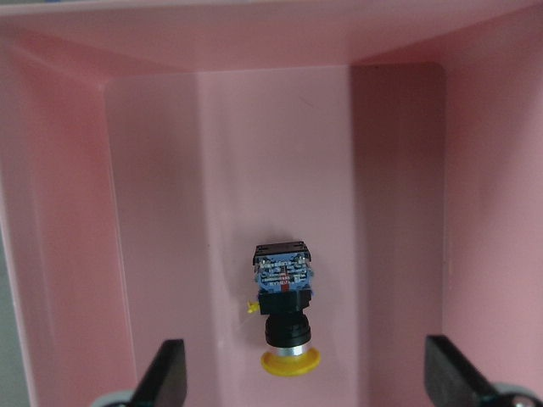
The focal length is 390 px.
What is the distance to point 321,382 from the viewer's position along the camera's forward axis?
276 millimetres

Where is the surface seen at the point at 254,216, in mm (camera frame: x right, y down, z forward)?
(-12, 8, 257)

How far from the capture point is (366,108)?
24.9cm

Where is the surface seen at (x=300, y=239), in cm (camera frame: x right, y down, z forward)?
(1.9, 2.3, 26.0)

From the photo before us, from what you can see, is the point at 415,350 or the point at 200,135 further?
the point at 415,350

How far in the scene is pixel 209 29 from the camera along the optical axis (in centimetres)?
17.6

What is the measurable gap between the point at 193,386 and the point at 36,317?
13.6 centimetres

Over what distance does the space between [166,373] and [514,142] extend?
19.2 cm

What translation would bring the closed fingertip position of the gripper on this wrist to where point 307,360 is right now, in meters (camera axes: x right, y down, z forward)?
(0.009, 0.037, 0.077)

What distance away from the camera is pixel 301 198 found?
256 millimetres

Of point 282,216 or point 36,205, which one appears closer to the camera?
point 36,205

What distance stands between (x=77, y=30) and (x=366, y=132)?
0.169 meters

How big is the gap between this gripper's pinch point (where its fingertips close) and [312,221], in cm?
11.0

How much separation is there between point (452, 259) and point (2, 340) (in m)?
0.308

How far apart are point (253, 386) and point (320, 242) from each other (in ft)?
0.367

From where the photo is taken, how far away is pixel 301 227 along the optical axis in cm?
25.9

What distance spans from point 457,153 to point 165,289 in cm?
20.7

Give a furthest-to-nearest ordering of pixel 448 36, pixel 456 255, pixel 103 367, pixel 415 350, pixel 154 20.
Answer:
pixel 415 350 > pixel 456 255 > pixel 103 367 > pixel 448 36 > pixel 154 20

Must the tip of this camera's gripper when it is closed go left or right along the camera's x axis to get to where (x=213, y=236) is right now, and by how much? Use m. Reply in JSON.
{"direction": "left", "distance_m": 0.051}

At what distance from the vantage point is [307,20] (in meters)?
0.172

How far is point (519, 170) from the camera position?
0.643 ft

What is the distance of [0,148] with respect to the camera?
0.155 metres

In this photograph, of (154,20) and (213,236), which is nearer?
(154,20)

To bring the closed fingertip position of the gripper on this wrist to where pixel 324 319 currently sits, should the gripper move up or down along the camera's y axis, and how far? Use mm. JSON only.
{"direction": "down", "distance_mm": 20}

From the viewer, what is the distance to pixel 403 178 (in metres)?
0.256

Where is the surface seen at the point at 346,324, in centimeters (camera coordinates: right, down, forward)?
(5.1, 8.2, 27.0)

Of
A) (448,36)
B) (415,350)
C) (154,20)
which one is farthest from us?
(415,350)
